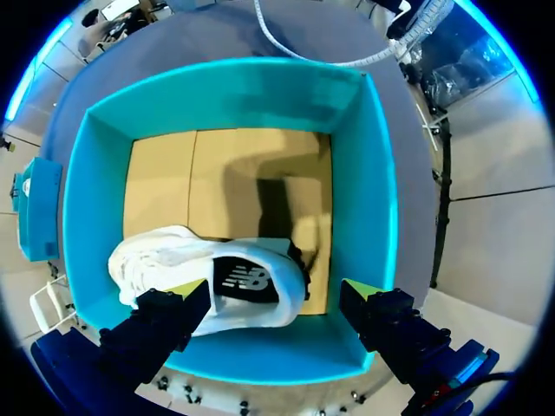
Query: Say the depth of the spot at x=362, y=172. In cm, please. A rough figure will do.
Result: 17 cm
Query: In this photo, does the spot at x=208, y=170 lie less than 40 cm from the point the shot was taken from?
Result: yes
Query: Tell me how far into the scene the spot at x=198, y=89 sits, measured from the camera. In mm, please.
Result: 159 mm
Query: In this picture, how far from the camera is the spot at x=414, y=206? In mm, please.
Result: 265 mm
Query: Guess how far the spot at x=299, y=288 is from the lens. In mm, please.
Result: 152 mm
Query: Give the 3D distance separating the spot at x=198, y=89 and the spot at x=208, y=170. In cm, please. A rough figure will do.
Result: 12 cm
